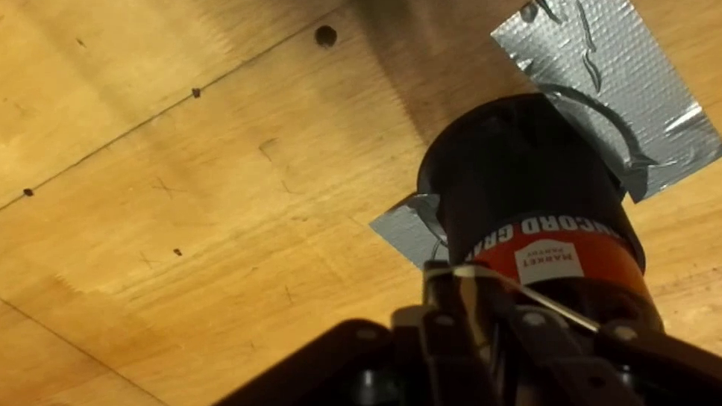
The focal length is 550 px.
- Find the distance between the spot at pixel (298, 80) and the camera.
- 10.0 in
- Quick check: how far is the spot at pixel (23, 306) from the spot at pixel (151, 102)?
- 8.2 in
- How much distance separates the camera from the spot at pixel (23, 306)?
- 14.7 in
- What is the distance between the camera and the spot at pixel (510, 225)?
- 8.3 in
